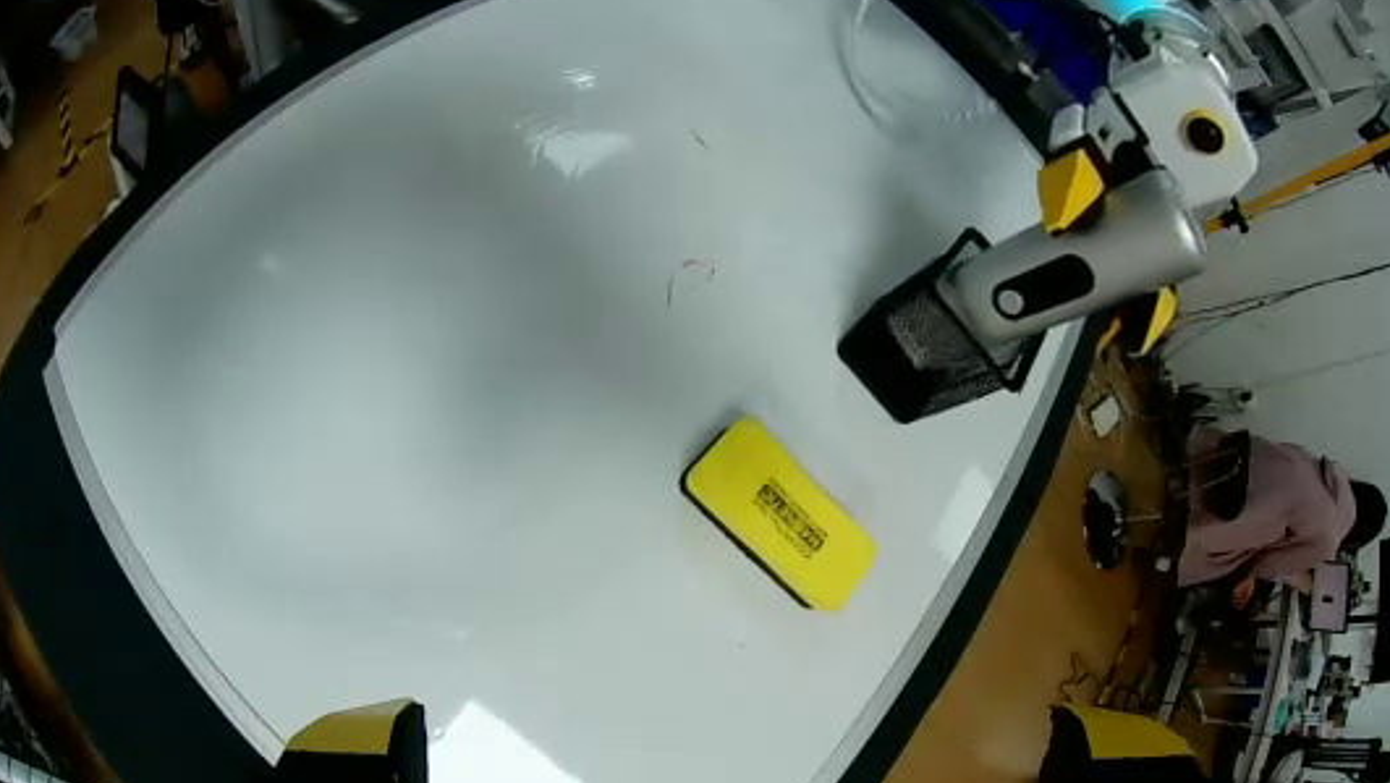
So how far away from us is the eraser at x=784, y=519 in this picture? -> ~283 mm
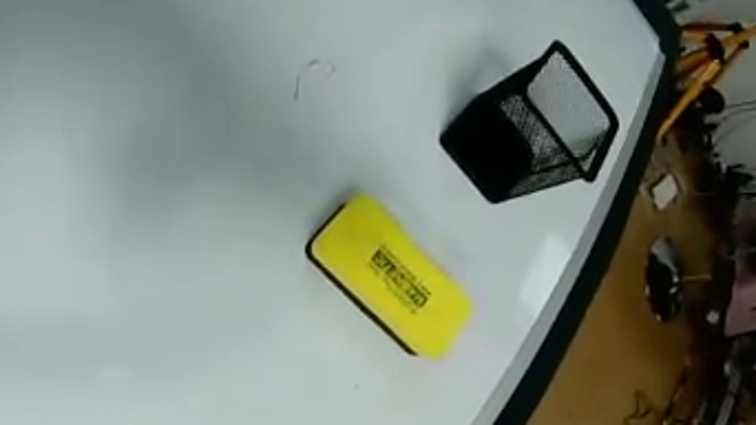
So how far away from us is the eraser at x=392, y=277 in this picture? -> ~283 mm
